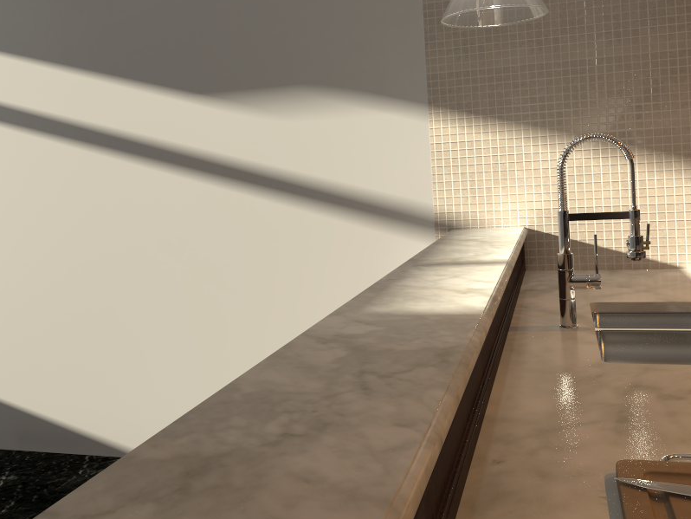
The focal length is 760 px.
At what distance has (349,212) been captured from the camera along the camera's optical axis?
342 centimetres

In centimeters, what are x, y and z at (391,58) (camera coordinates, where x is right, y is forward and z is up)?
(20, 328, 88)

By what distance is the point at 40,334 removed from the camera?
12.9ft

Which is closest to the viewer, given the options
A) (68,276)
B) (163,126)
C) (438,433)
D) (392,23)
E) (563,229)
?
(438,433)

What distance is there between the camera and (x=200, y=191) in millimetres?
3604

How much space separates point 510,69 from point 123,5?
187 centimetres

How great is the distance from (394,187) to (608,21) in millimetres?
1099

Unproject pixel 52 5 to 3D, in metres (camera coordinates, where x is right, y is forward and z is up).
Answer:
(-1.47, 3.69, 1.27)

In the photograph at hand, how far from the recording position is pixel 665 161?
305 centimetres

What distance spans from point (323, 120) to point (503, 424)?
2.23m

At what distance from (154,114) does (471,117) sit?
1512 mm

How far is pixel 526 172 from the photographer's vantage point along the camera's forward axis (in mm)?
3197

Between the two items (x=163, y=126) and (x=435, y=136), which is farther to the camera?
(x=163, y=126)

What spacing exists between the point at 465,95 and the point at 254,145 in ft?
3.24

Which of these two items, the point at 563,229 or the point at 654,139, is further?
the point at 654,139

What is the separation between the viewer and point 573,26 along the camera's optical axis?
3.07 metres

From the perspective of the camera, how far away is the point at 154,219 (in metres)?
3.69

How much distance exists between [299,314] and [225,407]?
2.59m

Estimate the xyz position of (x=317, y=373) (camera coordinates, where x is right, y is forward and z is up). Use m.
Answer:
(-0.04, 1.10, -0.16)

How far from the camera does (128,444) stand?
388cm

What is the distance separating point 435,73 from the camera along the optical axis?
128 inches

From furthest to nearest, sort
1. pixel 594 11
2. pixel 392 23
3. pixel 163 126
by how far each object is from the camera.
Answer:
pixel 163 126 → pixel 392 23 → pixel 594 11

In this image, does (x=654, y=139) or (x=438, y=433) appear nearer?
(x=438, y=433)
